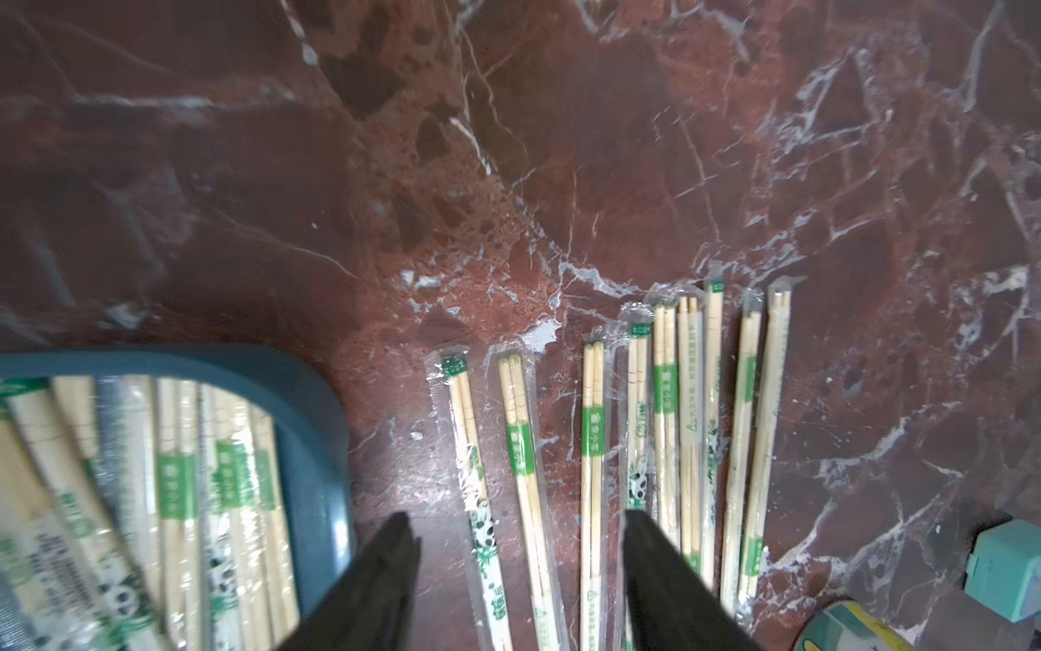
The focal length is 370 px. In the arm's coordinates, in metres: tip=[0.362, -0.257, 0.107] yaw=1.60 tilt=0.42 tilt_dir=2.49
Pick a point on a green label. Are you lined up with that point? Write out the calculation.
Green label: pixel (522, 446)
Going straight down, the gripper lands at: (469, 407)
Gap right in the picture ≈ 0.025 m
Gap up in the picture ≈ -0.021 m
Picture right, in the arm's axes = (cos(yaw), sin(yaw)) = (cos(1.60), sin(1.60)) = (-0.029, 1.000)
Picture up, in the arm's axes = (-sin(yaw), cos(yaw)) = (-1.000, -0.029)
Move = gap right × picture right + gap up × picture up = 0.025 × (-0.029, 1.000) + (-0.021) × (-1.000, -0.029) = (0.020, 0.026) m
Target = tip + move = (0.362, -0.257) + (0.020, 0.026) = (0.382, -0.231) m
Length of the move = √(0.020² + 0.026²) = 0.033 m
Lined up (within 0.02 m)? 0.033 ≥ 0.02, so no
